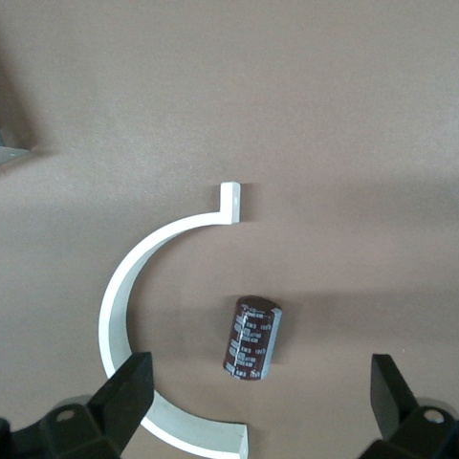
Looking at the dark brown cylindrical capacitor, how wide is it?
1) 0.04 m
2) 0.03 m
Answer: 2)
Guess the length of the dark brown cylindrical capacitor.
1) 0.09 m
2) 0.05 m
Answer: 2)
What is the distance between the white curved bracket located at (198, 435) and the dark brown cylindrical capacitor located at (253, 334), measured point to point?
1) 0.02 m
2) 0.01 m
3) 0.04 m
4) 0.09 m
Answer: 4)
